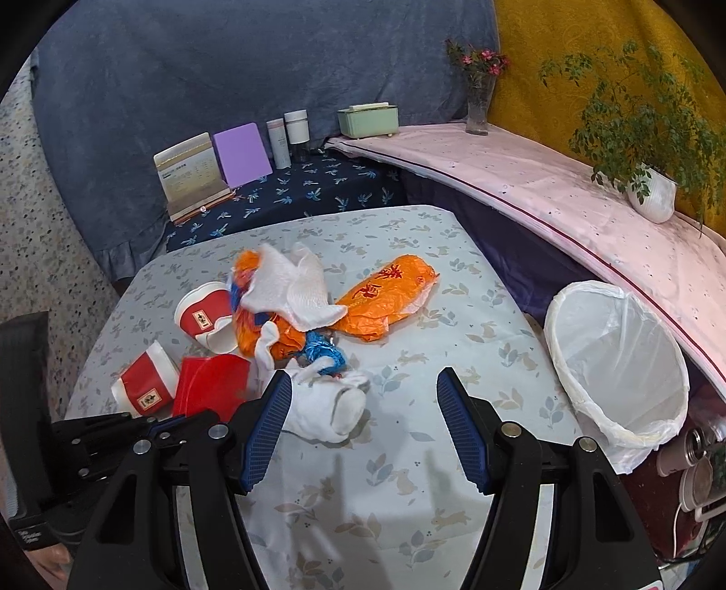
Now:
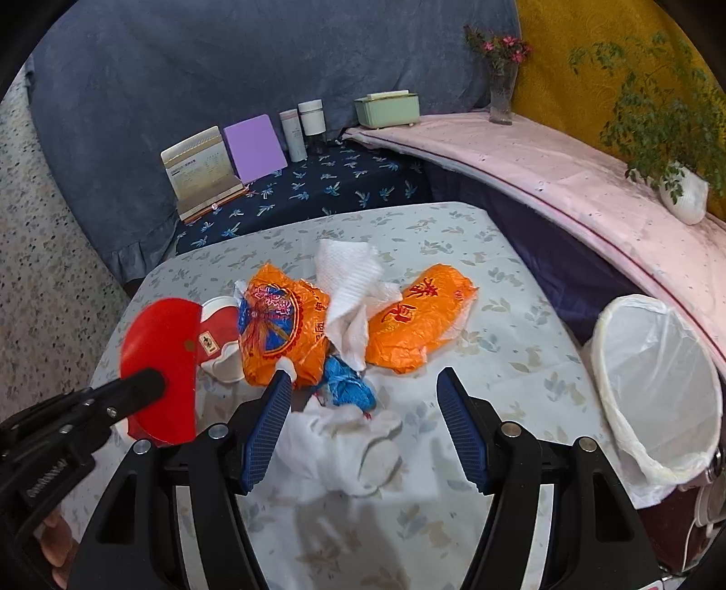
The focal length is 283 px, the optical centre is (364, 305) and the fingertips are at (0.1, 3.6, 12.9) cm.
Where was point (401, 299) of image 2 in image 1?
[370, 281]
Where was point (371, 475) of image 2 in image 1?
[342, 422]
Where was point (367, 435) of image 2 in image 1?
[338, 385]
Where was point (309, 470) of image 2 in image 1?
[289, 422]
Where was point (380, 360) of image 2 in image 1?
[349, 327]
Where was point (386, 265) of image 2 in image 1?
[358, 257]
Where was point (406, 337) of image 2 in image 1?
[371, 309]
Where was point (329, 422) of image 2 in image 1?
[307, 376]
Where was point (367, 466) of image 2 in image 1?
[338, 413]
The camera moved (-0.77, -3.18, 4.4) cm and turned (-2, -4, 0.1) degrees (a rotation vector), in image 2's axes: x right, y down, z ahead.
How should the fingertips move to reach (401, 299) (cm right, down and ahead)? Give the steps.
Match in image 1: (370, 281)
Lens distortion: small
Without the rotation = (370, 281) rotated by (2, 4, -0.1) degrees = (390, 271)
Shift in y = 271 − 299 = -28 px
Pixels from centre = 271 − 305 = -34 px
Depth = (focal length × move down − pixels from centre × move ahead) / shift = (283 × (-3.18) − (-34) × 4.4) / (-28) = (-899.94 − (-149.6)) / (-28) = -750.34 / (-28) = 26.8 cm
Right of the camera = (x − centre x) × depth / focal length = (401 − 364) × 26.8 / 283 = 3.5 cm
Down from the camera = (y − centre y) × depth / focal length = (299 − 305) × 26.8 / 283 = -0.6 cm
Offset = (right, down, depth) − fingertips = (3.5, -0.6, 26.8) − (0.1, 3.6, 12.9) = (3.4, -4.2, 13.9) cm
Would closing now pinch that exact spot? no
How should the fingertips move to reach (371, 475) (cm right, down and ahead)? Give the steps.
Match in image 1: (342, 422)
Lens distortion: too large to triangulate
Estimated depth ≈ 16.3 cm
Right of the camera ≈ 0.4 cm
Down from the camera ≈ 11.3 cm
Offset = (right, down, depth) − fingertips = (0.4, 11.3, 16.3) − (0.1, 3.6, 12.9) = (0.3, 7.7, 3.4) cm
Would closing now pinch that exact spot? no
